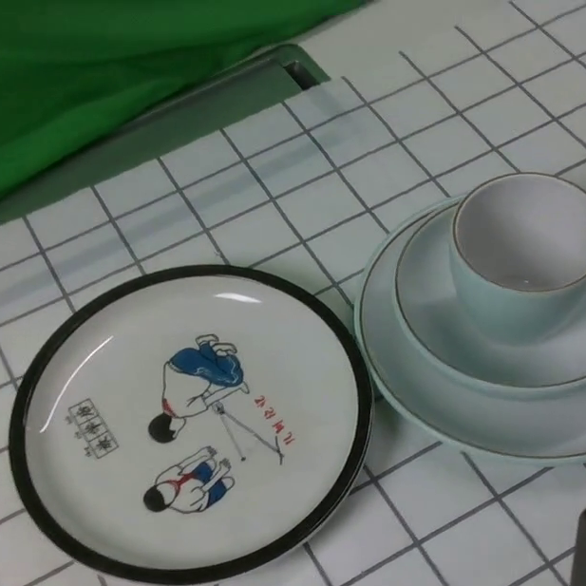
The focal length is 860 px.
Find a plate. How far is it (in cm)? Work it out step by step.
Location: (194, 405)
Edges: (10, 425), (368, 425)
Size in pixels = 368 - 10 = 358 px
True size: about 18.6 cm
Distance = focal length * true size / size in pixels = 860 * 18.6 / 358 = 44.7 cm
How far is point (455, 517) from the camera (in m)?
0.426
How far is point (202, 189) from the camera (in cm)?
55.6
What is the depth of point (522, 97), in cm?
58.2
